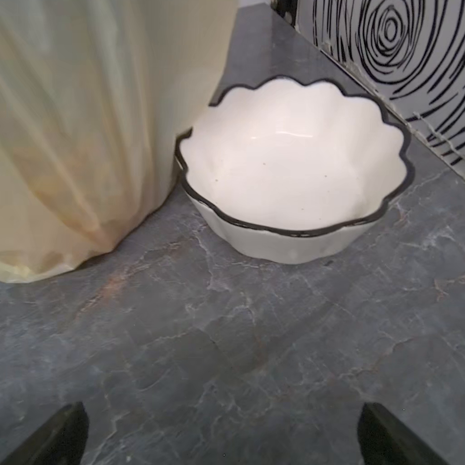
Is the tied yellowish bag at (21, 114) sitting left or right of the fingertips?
left
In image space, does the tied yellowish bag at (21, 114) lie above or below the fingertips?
Above
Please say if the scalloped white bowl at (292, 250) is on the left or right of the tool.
right
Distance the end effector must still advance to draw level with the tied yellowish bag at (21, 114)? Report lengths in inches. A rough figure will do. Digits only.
2
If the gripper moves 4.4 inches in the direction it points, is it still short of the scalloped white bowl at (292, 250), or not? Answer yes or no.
No
